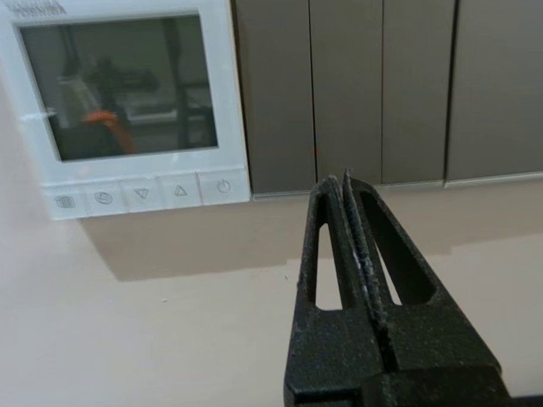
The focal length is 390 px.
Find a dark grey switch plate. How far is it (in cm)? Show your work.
Position in the image: (346, 85)
Endpoints: (313, 89), (381, 89)
Apparent span = 381 − 313 = 68 px
Real span ≈ 2.7 cm
Distance from the camera = focal length × real span ÷ apparent span = 390 × 2.7 ÷ 68 = 15.5 cm
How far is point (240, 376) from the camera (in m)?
0.222
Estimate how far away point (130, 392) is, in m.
0.218
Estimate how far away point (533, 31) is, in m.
0.148
